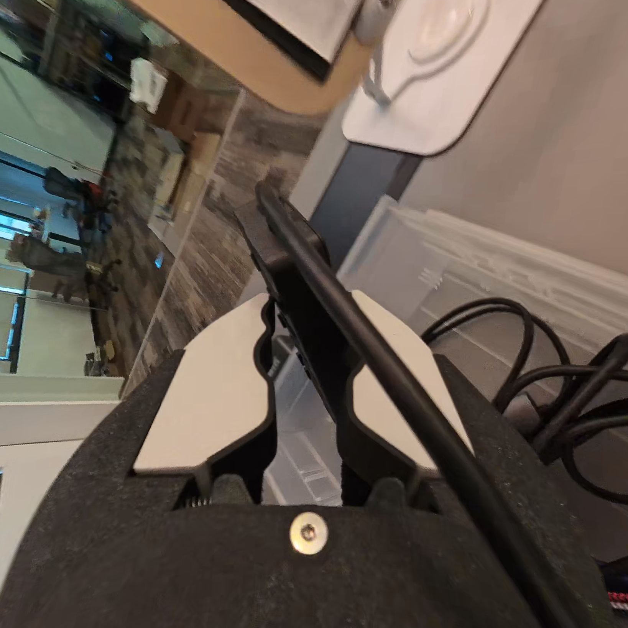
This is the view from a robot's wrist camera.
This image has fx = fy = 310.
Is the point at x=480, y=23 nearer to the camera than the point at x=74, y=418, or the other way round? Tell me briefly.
Looks like the point at x=480, y=23.
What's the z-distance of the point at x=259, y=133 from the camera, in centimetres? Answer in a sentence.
It's 201.8 cm away.
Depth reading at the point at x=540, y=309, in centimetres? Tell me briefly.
21.6 cm from the camera.
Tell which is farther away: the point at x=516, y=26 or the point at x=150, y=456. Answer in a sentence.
The point at x=516, y=26 is the more distant one.
